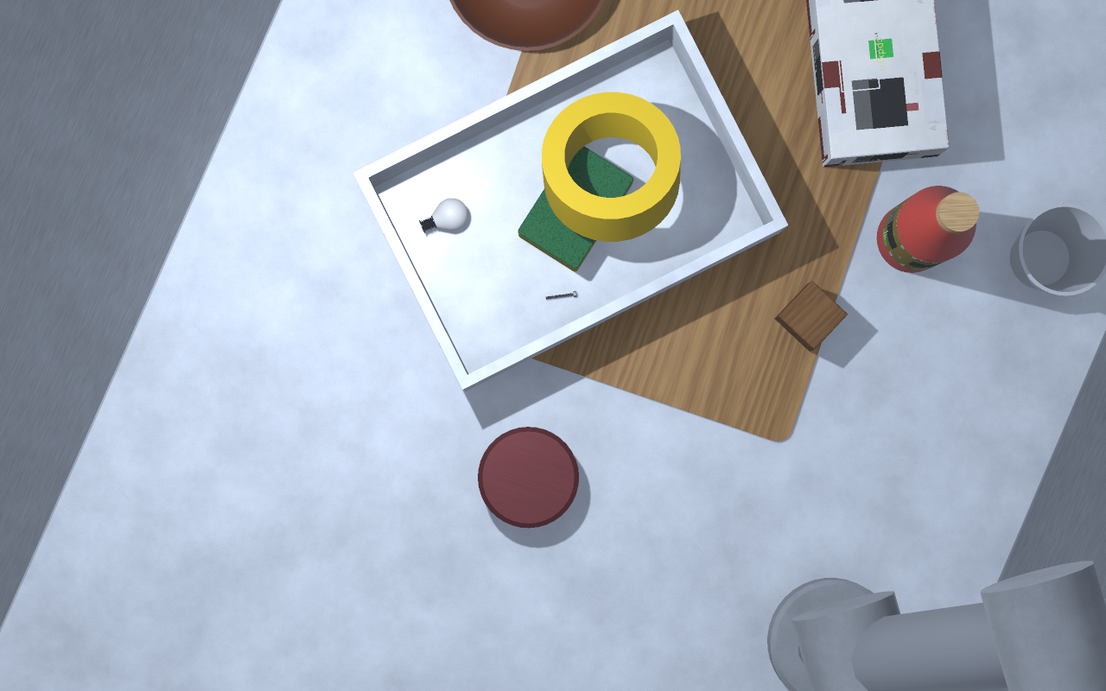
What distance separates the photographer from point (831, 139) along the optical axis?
75.82 inches

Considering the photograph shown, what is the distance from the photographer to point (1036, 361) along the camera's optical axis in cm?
198.4

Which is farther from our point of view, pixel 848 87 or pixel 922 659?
pixel 848 87

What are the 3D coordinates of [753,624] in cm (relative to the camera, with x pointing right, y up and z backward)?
(17.1, -23.7, -197.5)

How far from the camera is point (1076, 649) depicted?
1586mm

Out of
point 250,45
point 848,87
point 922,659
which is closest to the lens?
point 922,659

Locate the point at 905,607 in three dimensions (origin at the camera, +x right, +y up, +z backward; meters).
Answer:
(0.300, -0.223, -1.976)

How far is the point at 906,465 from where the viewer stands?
77.96 inches

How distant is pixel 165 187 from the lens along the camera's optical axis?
2.696 m

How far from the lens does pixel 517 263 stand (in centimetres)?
198.0

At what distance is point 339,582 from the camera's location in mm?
1975

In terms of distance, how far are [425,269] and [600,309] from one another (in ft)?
0.554

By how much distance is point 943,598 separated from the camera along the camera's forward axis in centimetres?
197.6

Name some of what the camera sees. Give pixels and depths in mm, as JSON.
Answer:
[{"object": "cube", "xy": [810, 316], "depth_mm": 1941}, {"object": "bottle", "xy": [927, 229], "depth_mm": 1814}]

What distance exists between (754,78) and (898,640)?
0.531m

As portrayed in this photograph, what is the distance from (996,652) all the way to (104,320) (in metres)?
1.369

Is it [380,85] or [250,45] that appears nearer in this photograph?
[380,85]

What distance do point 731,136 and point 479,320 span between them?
26.7cm
